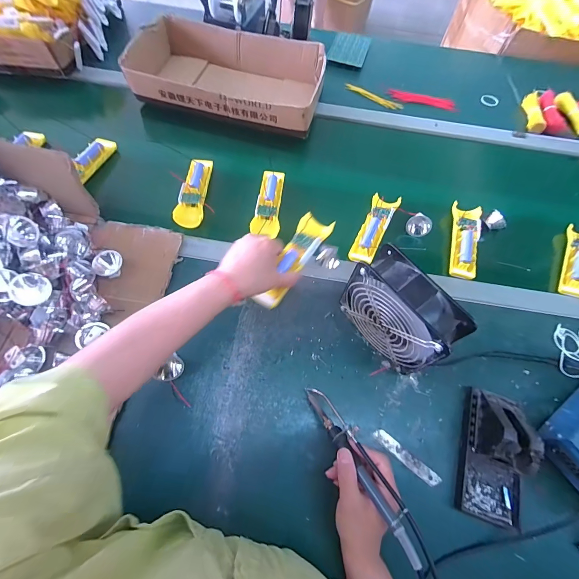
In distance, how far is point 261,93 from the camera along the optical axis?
710 mm

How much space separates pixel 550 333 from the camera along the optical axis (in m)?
0.496

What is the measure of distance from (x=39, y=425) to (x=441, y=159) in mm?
1075

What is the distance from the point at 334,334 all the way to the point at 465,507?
27.7 cm

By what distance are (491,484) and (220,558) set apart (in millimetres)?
355

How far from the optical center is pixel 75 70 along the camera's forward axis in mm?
722

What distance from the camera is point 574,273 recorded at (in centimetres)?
53.1

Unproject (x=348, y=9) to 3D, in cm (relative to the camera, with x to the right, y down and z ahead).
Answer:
(37.2, -176.1, 189.8)

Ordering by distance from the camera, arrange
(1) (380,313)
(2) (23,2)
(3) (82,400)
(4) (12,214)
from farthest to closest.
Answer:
1. (2) (23,2)
2. (4) (12,214)
3. (1) (380,313)
4. (3) (82,400)

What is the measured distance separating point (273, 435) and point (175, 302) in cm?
23.5

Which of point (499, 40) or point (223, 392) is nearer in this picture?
point (223, 392)

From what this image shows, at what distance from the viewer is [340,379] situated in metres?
0.453

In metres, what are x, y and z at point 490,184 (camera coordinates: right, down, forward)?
(0.590, -0.307, 0.884)

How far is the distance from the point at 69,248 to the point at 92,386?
30.3cm

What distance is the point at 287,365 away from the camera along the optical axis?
458 mm

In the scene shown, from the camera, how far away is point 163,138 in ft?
2.598

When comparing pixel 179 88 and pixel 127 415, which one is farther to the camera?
pixel 179 88

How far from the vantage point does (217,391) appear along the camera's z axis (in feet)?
1.443

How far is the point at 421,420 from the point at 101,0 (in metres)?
1.181

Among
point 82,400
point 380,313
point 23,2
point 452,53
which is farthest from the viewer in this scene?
point 452,53

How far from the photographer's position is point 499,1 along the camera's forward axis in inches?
38.33

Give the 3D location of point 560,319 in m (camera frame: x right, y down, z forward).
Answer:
(0.453, 0.050, 0.504)
